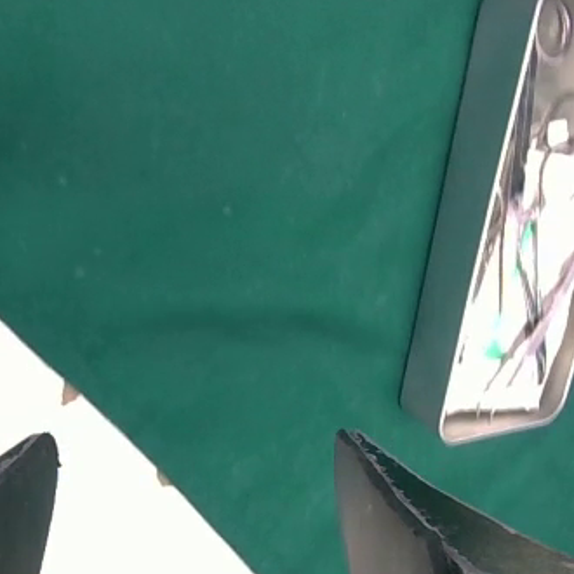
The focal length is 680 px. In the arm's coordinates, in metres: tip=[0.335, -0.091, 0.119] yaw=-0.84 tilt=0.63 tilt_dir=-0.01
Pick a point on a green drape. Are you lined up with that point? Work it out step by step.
Green drape: pixel (159, 120)
Spot straight below the gripper: (73, 294)
Gap right in the picture ~ 0.034 m
Gap up in the picture ~ 0.057 m
Picture right, in the arm's axes = (cos(yaw), sin(yaw)) = (cos(-0.84), sin(-0.84)) = (0.667, -0.745)
Picture up, in the arm's axes = (-sin(yaw), cos(yaw)) = (0.745, 0.667)
Move = gap right * picture right + gap up * picture up = 0.034 * (0.667, -0.745) + 0.057 * (0.745, 0.667) = (0.065, 0.013) m
New position = tip + move = (0.335, -0.091) + (0.065, 0.013) = (0.400, -0.078) m
Distance to move = sqrt(0.065**2 + 0.013**2) = 0.066 m
Lined up (within 0.02 m)? 0.066 >= 0.02, so no
